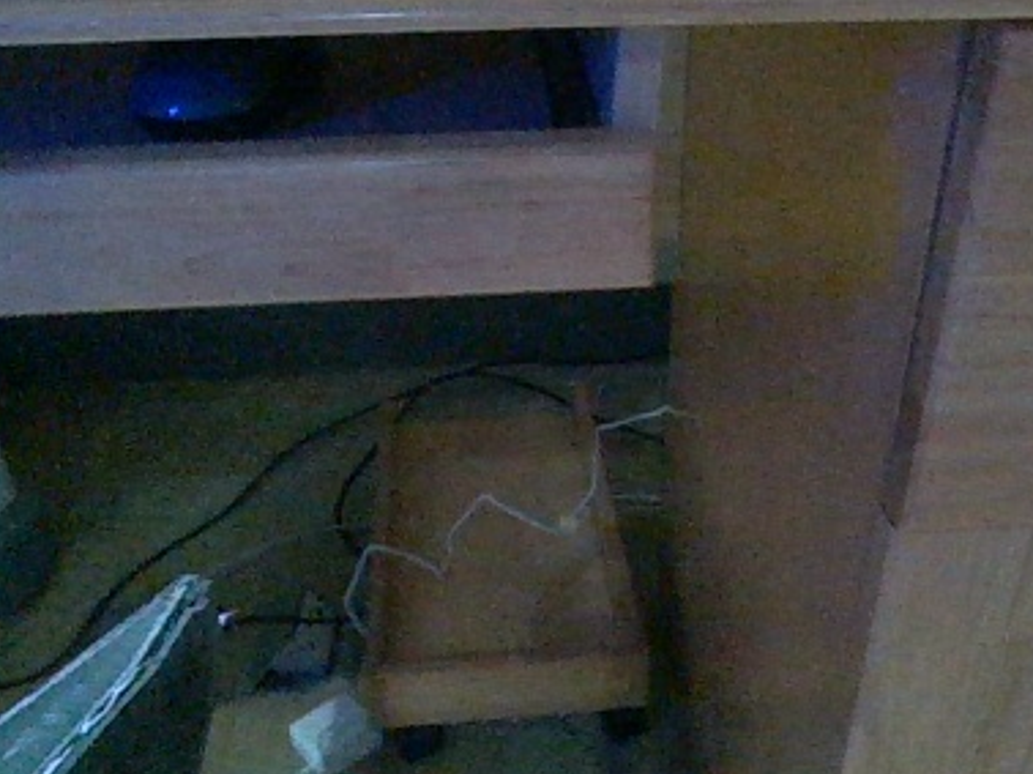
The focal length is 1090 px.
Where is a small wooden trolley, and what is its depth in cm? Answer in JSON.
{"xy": [501, 583], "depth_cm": 96.4}
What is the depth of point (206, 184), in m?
0.32
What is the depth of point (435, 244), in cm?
34.1
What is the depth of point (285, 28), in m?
0.30
